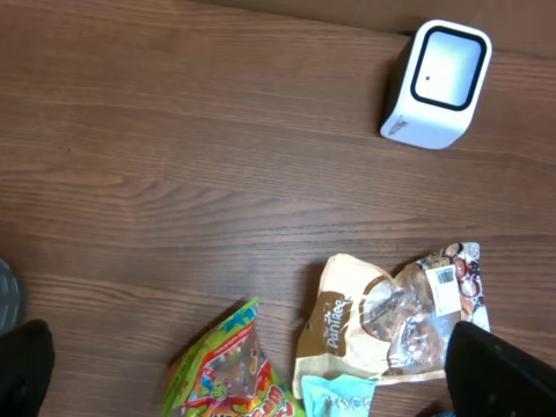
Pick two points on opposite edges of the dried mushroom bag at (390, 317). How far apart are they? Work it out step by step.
True size ≈ 19.8 cm
Edges: (306, 328), (484, 306)
Apparent size = √((484 − 306)² + (328 − 306)²) = 179 px
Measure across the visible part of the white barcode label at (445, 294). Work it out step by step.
True size ≈ 4.9 cm
Edges: (440, 268), (450, 313)
Apparent size = √((450 − 440)² + (313 − 268)²) = 46 px
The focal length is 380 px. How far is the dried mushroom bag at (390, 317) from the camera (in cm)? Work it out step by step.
Distance from the camera = focal length × true size ÷ apparent size = 380 × 19.8 ÷ 179 = 42.0 cm
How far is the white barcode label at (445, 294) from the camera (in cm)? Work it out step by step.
Distance from the camera = focal length × true size ÷ apparent size = 380 × 4.9 ÷ 46 = 40.5 cm
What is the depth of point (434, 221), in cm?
46.5
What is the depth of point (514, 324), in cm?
44.5
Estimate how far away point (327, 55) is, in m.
0.504
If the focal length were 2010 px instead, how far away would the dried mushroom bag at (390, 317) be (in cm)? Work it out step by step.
Distance from the camera = focal length × true size ÷ apparent size = 2010 × 19.8 ÷ 179 = 222.3 cm
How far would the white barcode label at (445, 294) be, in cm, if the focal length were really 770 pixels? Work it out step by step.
Distance from the camera = focal length × true size ÷ apparent size = 770 × 4.9 ÷ 46 = 82.0 cm
